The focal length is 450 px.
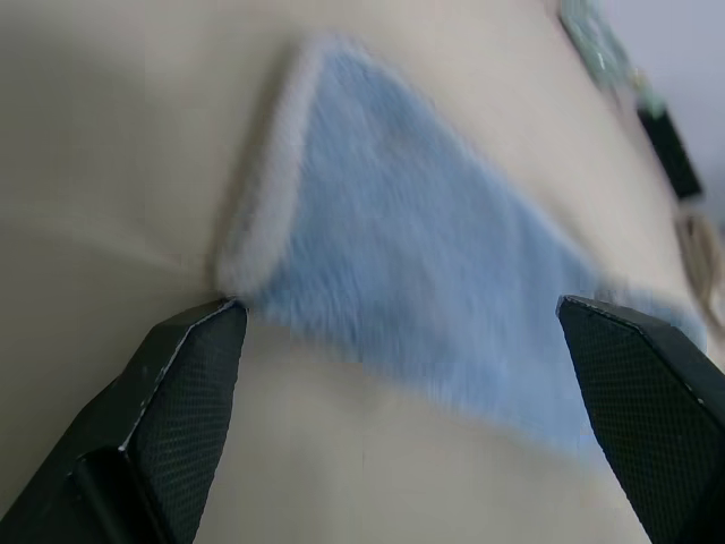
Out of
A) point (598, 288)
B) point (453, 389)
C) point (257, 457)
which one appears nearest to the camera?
point (257, 457)

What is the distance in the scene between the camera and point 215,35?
0.366 feet

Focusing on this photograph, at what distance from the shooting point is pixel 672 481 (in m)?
0.06

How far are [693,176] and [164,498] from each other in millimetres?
911

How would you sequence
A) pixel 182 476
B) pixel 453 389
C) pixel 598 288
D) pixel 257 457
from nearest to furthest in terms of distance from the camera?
pixel 182 476 < pixel 257 457 < pixel 453 389 < pixel 598 288

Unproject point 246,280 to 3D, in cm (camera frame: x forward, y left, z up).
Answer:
(9.5, 2.5, -0.1)

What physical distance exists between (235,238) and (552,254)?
0.17m

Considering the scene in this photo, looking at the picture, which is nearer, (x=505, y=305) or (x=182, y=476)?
(x=182, y=476)

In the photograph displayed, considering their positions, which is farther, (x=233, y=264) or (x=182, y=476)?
(x=233, y=264)

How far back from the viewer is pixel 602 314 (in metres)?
0.08

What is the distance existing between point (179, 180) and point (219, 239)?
0.01 meters

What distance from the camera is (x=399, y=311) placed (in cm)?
12.3

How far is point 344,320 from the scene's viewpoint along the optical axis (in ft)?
0.36

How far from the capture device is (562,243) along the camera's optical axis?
0.23m

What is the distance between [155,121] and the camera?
0.10 metres

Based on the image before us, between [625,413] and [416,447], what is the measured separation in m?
0.06

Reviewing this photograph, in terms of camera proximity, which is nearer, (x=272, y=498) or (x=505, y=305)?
(x=272, y=498)

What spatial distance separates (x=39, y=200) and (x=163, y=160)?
0.03 metres

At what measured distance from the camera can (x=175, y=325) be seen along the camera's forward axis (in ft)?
0.24

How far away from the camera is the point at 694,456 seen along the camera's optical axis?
60 millimetres

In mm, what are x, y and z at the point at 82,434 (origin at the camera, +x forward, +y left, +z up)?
(57, 36, -21)

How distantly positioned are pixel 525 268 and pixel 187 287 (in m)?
0.15

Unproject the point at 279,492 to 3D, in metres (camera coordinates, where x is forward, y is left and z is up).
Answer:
(0.093, 0.017, -0.046)
